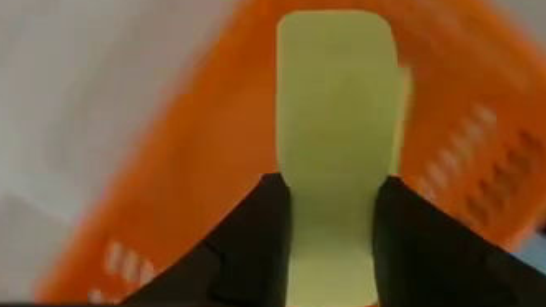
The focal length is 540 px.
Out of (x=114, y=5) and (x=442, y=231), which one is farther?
(x=114, y=5)

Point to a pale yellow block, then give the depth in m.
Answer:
[335, 142], 0.093 m

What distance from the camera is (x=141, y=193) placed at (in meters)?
0.207

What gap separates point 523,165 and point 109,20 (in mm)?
152

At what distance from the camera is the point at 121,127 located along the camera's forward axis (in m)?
0.199

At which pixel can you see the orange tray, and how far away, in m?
(470, 151), 0.201 m

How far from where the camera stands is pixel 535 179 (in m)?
0.177

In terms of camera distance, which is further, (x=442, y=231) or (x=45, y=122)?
(x=45, y=122)

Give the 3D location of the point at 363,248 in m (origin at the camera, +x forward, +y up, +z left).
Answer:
(0.102, -0.018, -0.017)

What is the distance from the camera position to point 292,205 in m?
0.097

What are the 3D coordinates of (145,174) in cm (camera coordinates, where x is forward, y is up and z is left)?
(20.1, -0.7, 4.7)

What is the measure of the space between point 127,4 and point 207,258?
0.137m

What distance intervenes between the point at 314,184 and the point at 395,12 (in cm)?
10.5

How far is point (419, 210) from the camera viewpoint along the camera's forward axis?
3.49 inches

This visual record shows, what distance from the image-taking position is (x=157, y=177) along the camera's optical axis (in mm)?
206

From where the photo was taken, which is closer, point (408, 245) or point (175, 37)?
point (408, 245)

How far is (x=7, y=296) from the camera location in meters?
0.214

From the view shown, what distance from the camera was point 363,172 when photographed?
0.313 feet
